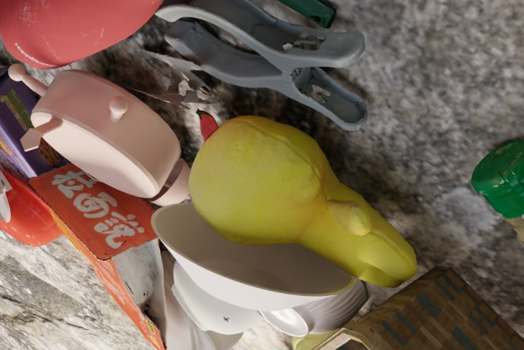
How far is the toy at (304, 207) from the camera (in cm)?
51.6
